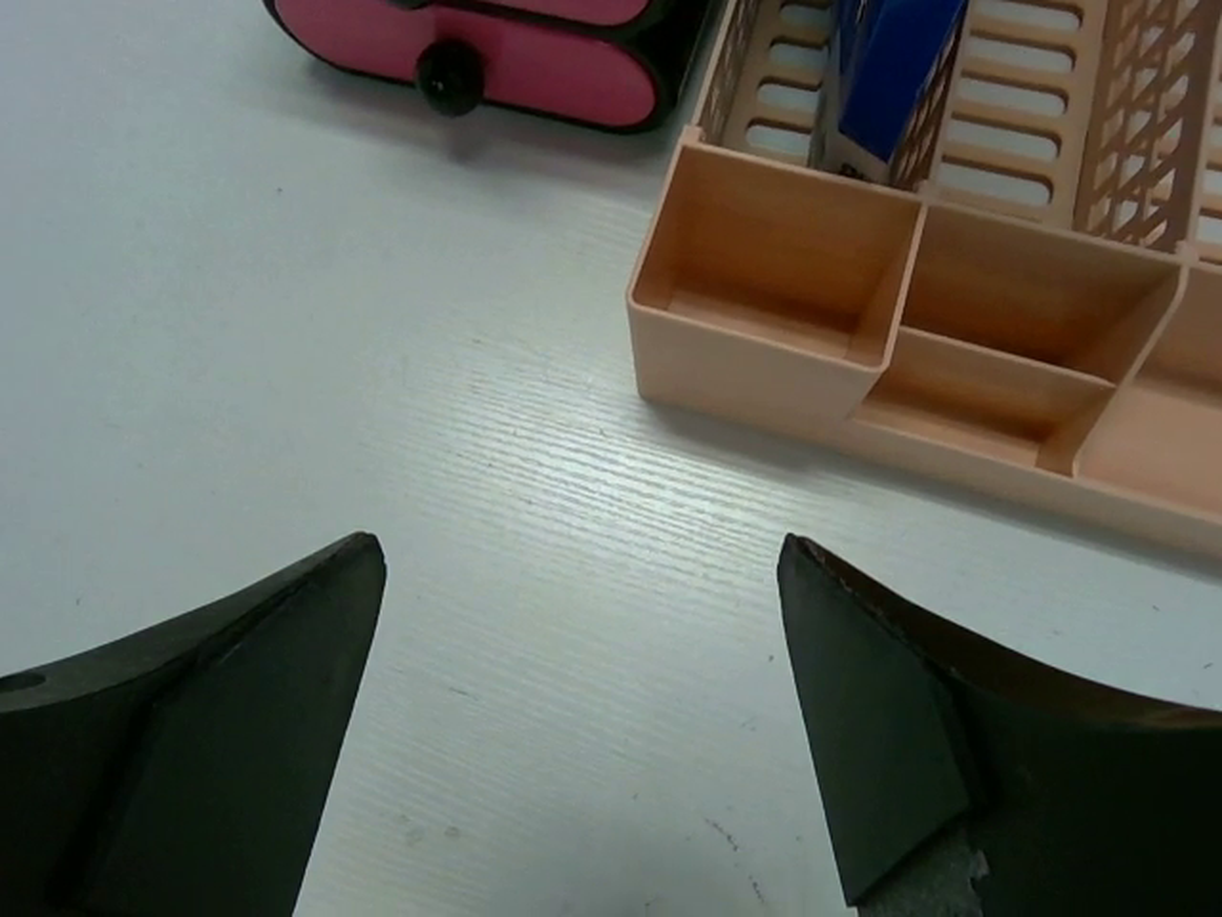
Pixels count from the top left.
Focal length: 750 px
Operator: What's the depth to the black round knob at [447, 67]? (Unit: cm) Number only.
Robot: 31.4
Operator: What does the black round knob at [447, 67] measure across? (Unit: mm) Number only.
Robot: 28
